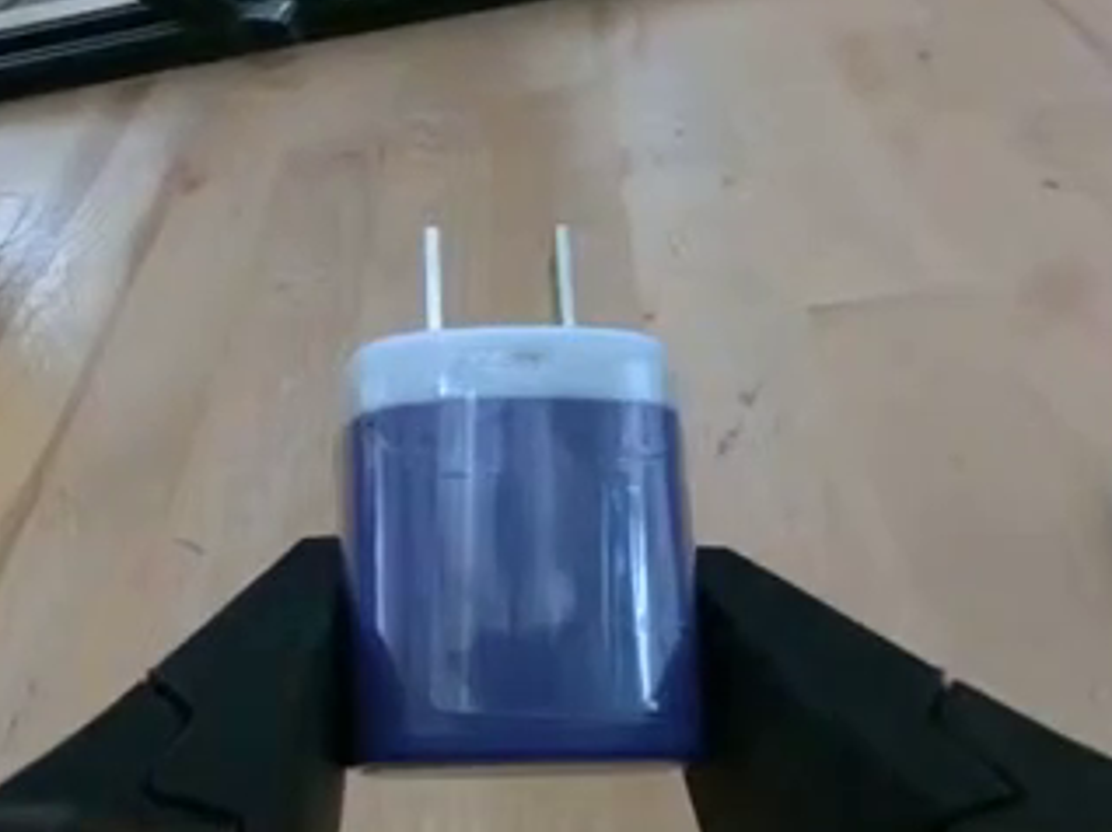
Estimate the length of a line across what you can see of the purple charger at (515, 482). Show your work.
Physical span ≈ 3.2 cm
Edge pixels: (510, 327), (526, 760)
Apparent span = √((526 − 510)² + (760 − 327)²) = 433 px
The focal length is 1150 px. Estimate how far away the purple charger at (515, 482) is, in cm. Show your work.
Depth = focal length × physical span ÷ apparent span = 1150 × 3.2 ÷ 433 = 8.5 cm
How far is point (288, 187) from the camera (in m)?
0.479
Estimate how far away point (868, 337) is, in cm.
32.1
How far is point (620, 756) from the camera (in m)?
0.082
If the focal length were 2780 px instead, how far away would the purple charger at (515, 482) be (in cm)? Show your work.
Depth = focal length × physical span ÷ apparent span = 2780 × 3.2 ÷ 433 = 20.5 cm
